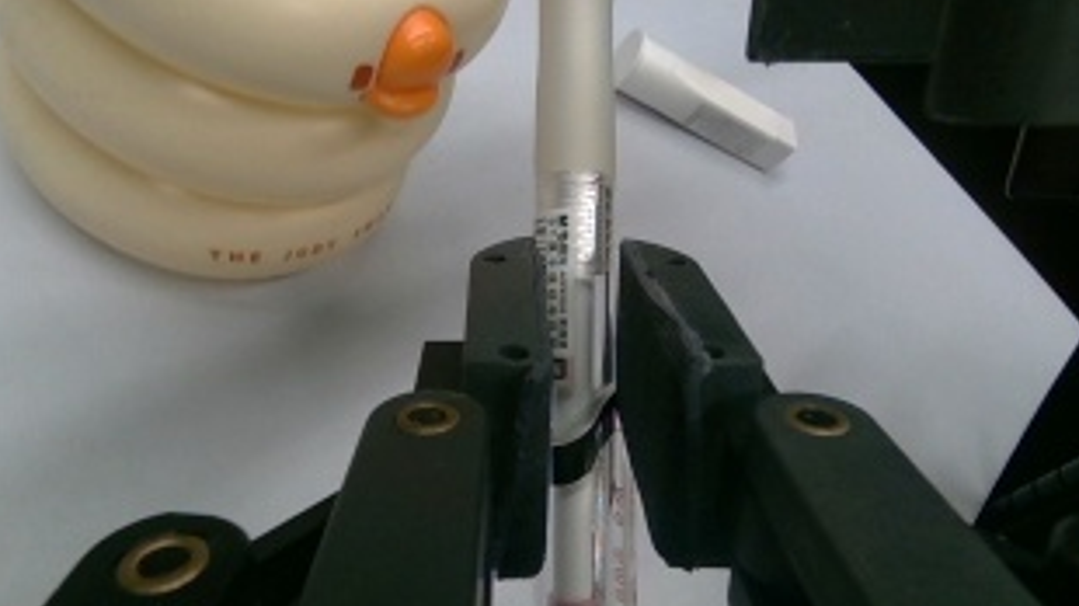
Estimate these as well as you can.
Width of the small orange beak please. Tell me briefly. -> 13 mm, roughly.
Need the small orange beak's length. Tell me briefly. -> close to 20 mm
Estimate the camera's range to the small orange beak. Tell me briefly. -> About 136 mm.
